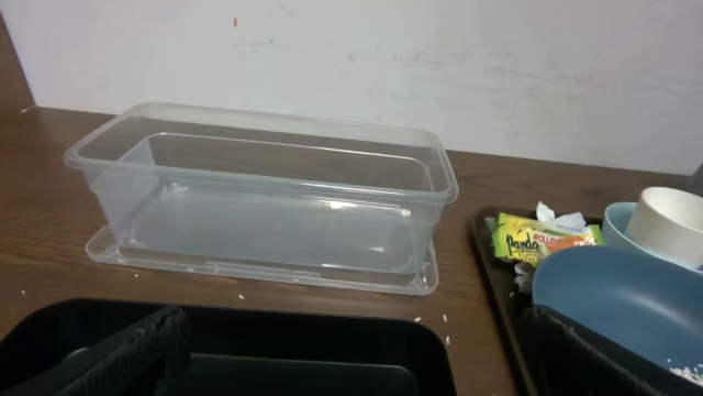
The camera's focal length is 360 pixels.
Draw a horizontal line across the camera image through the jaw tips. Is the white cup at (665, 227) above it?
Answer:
Yes
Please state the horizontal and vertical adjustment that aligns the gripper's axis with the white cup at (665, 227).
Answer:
Right 28.5 centimeters and down 9.3 centimeters
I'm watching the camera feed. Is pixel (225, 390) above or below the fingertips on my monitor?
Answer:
Below
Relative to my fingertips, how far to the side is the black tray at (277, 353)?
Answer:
Left 5.4 centimeters
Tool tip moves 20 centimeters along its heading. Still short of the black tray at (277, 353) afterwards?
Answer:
No
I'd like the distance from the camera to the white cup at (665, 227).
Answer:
Roughly 32.2 centimeters
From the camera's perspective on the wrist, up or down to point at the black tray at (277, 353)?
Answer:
Down
